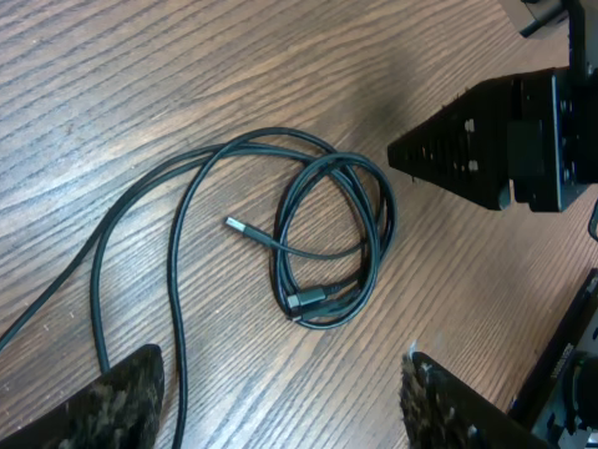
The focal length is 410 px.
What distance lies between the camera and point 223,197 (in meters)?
0.259

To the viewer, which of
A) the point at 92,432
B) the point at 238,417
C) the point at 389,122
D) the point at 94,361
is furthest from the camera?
the point at 389,122

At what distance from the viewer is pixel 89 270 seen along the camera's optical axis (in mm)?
215

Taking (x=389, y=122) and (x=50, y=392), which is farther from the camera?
(x=389, y=122)

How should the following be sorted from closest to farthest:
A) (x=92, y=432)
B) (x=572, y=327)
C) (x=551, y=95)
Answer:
(x=92, y=432), (x=551, y=95), (x=572, y=327)

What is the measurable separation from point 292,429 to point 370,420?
6.5 centimetres

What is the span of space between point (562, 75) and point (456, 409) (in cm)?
18.6

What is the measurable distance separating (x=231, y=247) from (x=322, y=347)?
0.095 metres

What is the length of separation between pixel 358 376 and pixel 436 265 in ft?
0.389

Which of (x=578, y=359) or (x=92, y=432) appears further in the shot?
(x=578, y=359)

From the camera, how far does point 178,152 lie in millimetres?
248

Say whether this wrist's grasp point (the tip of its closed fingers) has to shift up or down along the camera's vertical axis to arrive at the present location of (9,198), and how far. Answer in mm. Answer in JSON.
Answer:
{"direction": "up", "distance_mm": 47}

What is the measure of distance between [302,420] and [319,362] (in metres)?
0.039

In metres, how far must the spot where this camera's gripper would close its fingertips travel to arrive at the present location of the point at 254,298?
0.169

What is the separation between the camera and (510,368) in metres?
0.380

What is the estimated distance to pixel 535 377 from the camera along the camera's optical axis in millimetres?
390

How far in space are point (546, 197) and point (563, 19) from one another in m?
0.098

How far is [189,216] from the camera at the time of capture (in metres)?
0.247

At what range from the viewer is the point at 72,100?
221 mm

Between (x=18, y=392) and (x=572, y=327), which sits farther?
(x=572, y=327)

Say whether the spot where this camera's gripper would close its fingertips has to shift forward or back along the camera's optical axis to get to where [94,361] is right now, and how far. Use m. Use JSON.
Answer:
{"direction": "forward", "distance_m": 0.116}

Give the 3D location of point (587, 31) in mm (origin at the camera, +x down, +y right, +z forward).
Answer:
(-92, 138, 196)

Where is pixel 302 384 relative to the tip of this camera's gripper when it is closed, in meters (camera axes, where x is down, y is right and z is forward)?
(0.074, 0.005, 0.176)

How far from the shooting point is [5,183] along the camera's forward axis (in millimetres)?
201

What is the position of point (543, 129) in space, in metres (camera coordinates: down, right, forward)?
(-0.044, 0.114, 0.190)

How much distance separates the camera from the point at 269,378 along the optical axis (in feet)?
0.853

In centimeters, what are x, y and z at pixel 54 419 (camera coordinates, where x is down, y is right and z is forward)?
(2.9, -3.7, 5.9)
